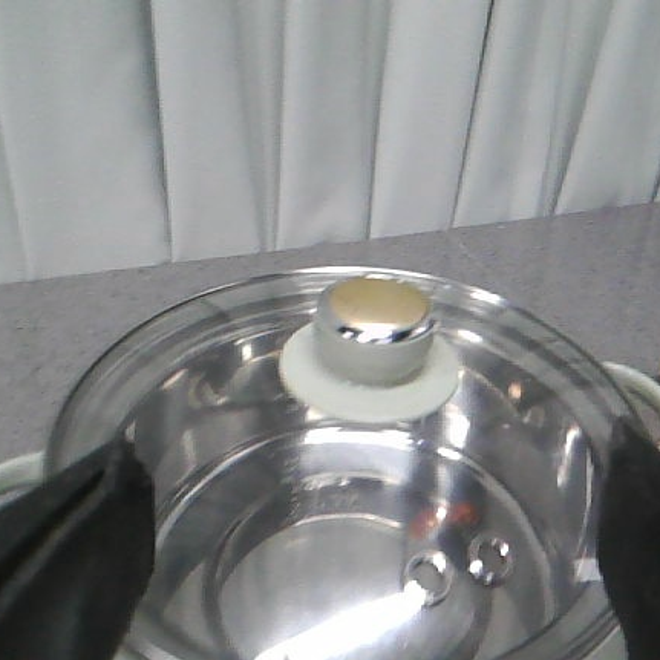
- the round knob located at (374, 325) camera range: 10.5in.
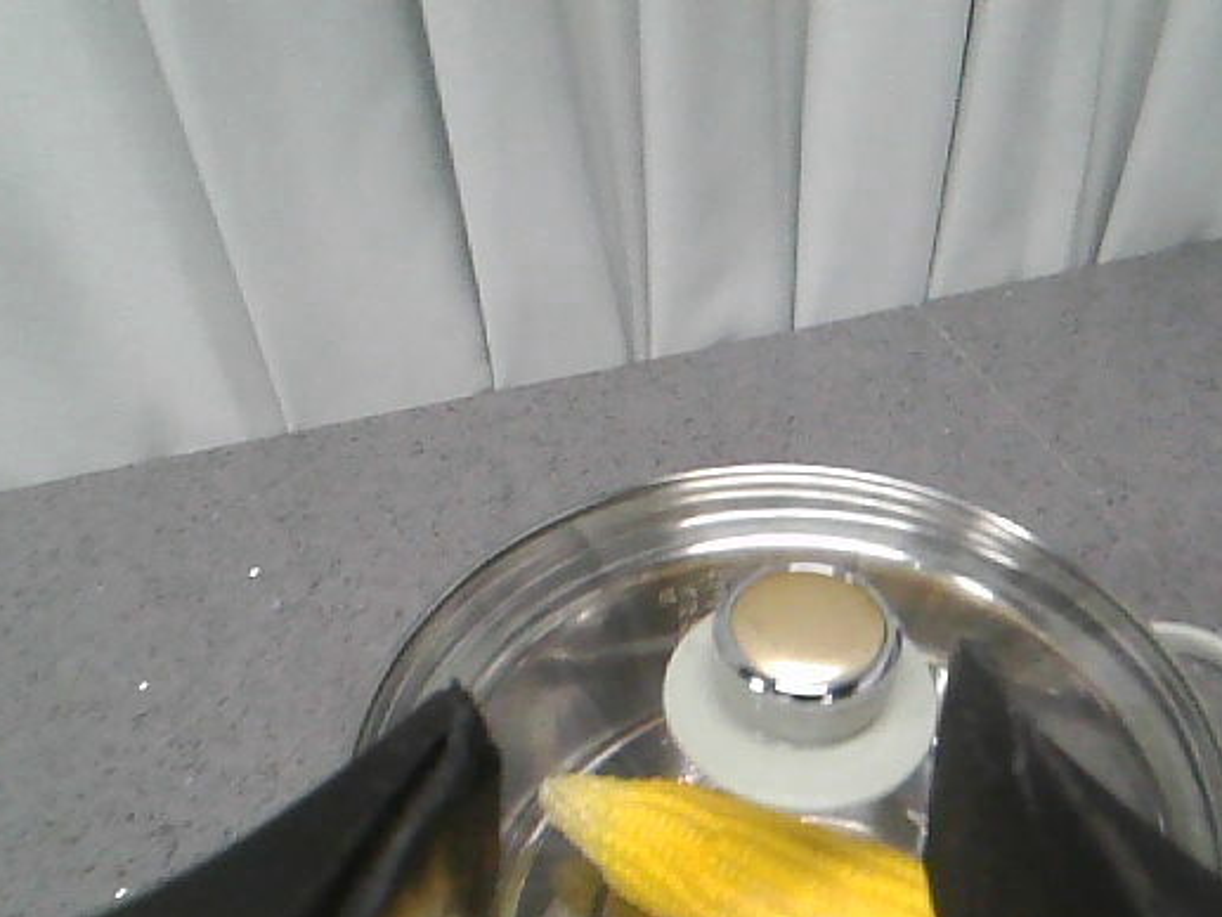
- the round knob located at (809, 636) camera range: 10.8in.
